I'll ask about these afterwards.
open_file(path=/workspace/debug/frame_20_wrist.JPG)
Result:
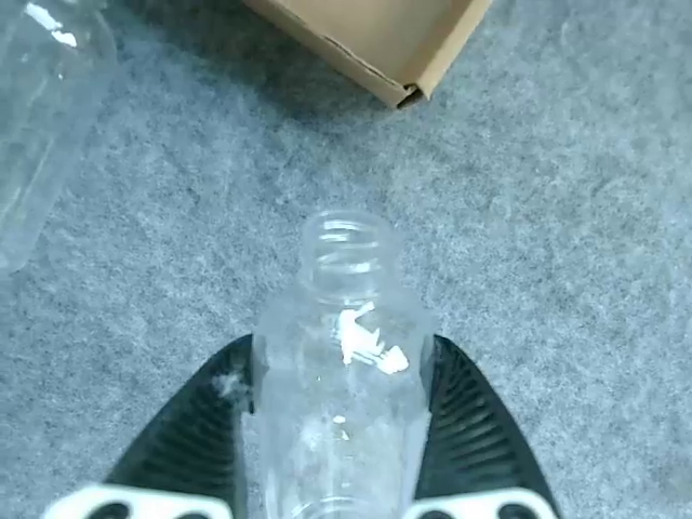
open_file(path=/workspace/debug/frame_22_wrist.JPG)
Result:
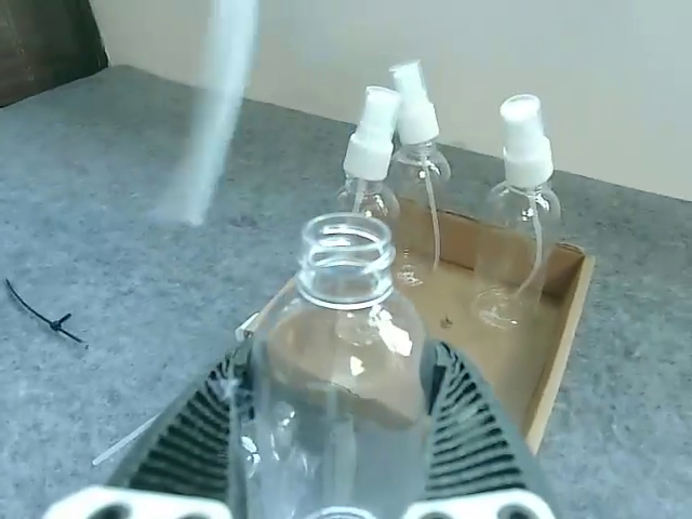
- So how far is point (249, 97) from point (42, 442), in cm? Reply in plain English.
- roughly 45.1 cm
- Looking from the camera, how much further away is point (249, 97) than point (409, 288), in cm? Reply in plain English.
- About 26.0 cm further away.
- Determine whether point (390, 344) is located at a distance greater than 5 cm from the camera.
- Yes
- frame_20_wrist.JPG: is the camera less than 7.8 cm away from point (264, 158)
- No
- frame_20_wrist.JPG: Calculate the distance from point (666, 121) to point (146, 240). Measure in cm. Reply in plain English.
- Estimated: 22.0 cm.
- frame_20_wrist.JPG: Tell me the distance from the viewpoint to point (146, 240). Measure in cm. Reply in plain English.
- 19.4 cm from the camera.
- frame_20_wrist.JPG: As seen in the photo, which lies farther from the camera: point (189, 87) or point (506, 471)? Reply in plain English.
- Point (189, 87) is further.
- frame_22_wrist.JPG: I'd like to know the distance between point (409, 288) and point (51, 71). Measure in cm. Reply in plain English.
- Approximately 60.2 cm.
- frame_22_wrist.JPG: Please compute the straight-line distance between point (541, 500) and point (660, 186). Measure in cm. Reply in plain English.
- Looks like 42.9 cm.
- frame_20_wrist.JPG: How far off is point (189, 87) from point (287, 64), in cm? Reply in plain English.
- ~3.8 cm
